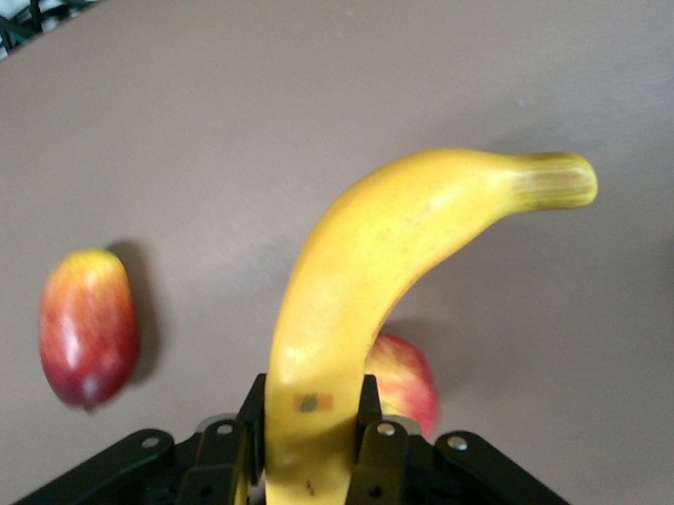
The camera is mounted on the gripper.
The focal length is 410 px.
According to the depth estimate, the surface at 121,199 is 12.4 inches from the camera.
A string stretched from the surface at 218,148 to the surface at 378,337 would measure 7.0 inches.
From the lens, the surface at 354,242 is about 4.7 inches away.
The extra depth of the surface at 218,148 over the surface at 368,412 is 6.6 inches.
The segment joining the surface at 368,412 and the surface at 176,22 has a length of 11.7 inches.
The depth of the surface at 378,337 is 10.5 inches.
